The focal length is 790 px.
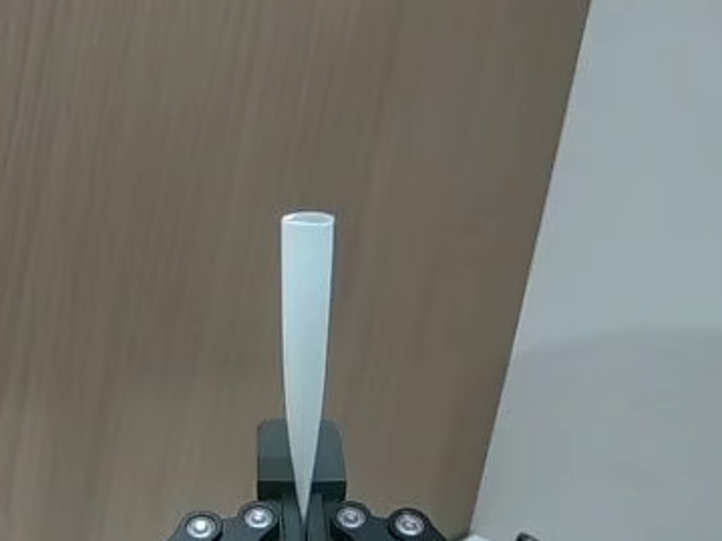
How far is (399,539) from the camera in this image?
156 mm

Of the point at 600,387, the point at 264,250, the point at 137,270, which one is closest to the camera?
the point at 137,270

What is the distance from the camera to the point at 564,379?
667mm

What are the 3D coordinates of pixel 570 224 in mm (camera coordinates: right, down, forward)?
(165, -37, 656)

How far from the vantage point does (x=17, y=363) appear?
0.32m

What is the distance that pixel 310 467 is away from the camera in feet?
0.54

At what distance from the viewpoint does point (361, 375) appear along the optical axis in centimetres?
55.0

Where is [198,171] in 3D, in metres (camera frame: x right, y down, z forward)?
(-0.080, -0.048, 0.381)

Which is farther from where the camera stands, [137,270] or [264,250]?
[264,250]

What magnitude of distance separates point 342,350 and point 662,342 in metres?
0.25

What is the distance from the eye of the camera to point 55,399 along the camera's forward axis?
13.55 inches

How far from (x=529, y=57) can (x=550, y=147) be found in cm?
9.6

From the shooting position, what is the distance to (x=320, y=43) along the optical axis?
0.42m

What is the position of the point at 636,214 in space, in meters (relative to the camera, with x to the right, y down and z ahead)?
(0.205, -0.042, 0.621)

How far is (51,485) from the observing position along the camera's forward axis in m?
0.35

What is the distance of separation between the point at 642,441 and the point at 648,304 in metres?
0.10

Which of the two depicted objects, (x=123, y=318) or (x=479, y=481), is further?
(x=479, y=481)

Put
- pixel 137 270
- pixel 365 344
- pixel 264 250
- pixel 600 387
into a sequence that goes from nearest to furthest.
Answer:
pixel 137 270, pixel 264 250, pixel 365 344, pixel 600 387

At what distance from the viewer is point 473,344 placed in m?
0.66

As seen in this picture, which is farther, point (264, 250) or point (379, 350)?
point (379, 350)

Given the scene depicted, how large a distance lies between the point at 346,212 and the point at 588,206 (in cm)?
24.5

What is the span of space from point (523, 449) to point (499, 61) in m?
0.32

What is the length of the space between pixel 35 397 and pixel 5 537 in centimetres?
6.7
